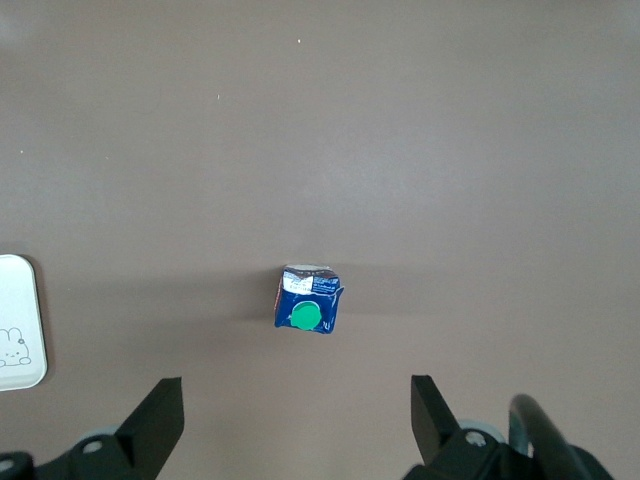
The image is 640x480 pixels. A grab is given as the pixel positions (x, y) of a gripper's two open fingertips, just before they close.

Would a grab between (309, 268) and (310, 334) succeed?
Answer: Yes

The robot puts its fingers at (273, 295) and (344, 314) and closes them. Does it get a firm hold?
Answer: Yes

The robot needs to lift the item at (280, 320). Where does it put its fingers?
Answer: [[272, 295], [346, 306]]

